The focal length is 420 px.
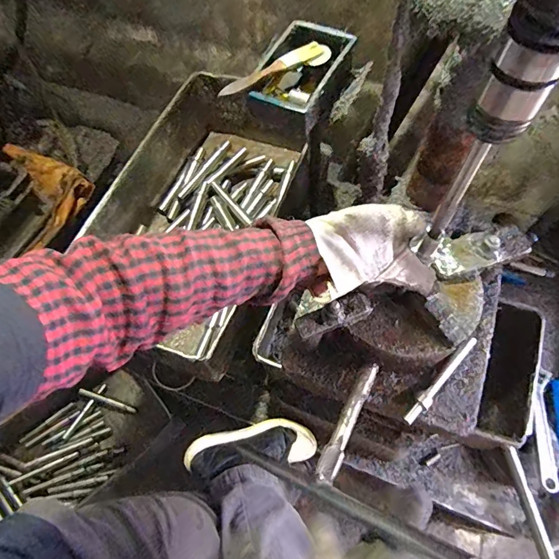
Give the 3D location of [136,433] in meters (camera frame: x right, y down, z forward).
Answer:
(-0.450, 0.486, 1.308)

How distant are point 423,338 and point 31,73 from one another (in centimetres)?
207.6

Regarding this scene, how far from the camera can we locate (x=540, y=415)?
2.806 feet

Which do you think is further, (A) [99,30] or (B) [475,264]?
(A) [99,30]

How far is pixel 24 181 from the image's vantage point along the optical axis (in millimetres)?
1008

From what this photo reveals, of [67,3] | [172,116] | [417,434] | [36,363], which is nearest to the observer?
[36,363]

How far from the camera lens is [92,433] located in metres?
1.309

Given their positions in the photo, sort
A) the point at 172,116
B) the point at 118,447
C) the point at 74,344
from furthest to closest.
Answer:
the point at 118,447, the point at 172,116, the point at 74,344

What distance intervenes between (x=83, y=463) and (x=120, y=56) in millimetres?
1632

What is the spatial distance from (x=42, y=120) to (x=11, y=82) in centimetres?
16.8

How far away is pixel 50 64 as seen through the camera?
1821mm

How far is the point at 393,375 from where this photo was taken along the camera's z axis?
1.861 feet

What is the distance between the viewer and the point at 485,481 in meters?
0.852

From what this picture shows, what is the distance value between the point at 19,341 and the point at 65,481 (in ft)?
3.930

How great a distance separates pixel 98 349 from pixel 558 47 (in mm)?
362

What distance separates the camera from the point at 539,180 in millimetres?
1420

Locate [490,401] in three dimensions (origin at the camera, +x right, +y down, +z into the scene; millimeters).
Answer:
(411, 237, 807)

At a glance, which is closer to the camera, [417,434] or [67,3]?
[417,434]

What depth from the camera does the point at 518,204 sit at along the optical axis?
1.525 metres

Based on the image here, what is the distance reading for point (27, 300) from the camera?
28.5 cm

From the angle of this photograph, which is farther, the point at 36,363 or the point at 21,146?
the point at 21,146

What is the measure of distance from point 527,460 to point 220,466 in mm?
603

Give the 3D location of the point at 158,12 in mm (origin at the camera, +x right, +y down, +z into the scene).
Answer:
(-440, -970, 1507)
